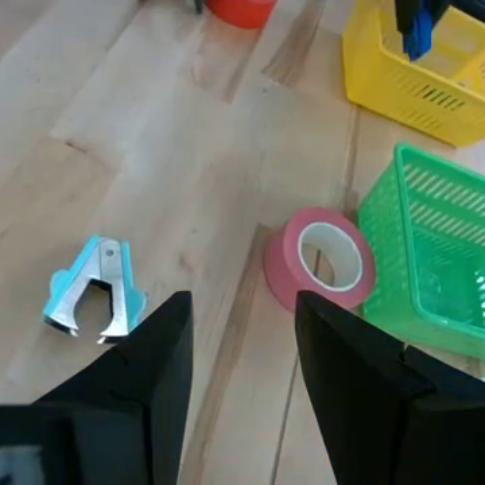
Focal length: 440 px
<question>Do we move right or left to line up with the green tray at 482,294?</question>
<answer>right</answer>
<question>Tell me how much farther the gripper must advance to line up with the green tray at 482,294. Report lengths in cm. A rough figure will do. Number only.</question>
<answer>19</answer>
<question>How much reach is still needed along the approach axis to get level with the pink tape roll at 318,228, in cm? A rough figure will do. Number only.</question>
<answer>15</answer>
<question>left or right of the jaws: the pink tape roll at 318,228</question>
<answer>right</answer>
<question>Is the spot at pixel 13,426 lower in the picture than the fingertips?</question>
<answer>yes</answer>
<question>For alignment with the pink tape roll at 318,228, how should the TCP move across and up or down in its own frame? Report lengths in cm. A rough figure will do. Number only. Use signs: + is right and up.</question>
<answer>[5, -3]</answer>
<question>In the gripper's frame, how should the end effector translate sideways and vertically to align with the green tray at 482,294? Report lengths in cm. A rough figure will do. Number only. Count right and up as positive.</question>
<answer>[19, -9]</answer>
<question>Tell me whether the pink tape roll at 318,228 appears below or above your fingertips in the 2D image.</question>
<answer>above</answer>
